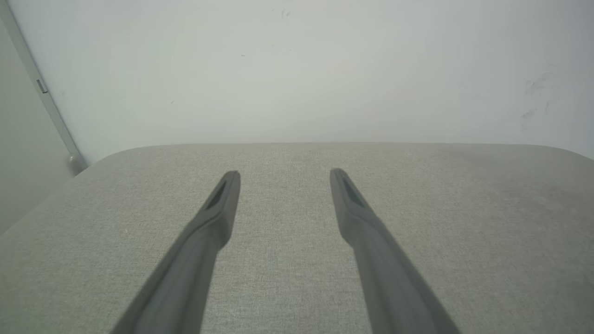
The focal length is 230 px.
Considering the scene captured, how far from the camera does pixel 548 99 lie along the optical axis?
0.65 metres

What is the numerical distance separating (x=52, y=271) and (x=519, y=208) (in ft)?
1.89

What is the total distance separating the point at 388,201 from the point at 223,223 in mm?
281

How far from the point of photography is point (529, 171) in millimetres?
390

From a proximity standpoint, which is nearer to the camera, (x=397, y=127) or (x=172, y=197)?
(x=172, y=197)

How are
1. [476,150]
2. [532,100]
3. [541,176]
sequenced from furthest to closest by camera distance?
[532,100]
[476,150]
[541,176]

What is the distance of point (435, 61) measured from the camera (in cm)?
59.1

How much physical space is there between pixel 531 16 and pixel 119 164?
1.02 metres

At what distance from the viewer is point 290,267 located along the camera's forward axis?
0.760 ft

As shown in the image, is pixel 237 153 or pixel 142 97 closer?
pixel 237 153

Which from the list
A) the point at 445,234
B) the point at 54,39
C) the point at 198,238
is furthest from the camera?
the point at 54,39

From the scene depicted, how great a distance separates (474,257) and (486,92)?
2.001ft

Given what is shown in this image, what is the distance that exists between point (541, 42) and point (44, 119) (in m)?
1.38

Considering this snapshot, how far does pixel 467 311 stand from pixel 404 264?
214 mm

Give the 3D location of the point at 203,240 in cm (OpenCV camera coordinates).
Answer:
(-2.9, 2.5, 7.2)

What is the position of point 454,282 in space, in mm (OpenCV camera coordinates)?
(157, 121, 218)

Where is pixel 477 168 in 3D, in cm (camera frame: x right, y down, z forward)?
(32.3, 1.5, 39.5)

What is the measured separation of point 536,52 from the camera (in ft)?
1.91

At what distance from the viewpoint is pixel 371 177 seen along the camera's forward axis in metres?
0.37

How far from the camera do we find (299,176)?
0.37 meters

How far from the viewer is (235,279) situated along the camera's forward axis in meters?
0.22

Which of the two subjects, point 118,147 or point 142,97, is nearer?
point 142,97

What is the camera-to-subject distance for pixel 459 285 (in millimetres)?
215
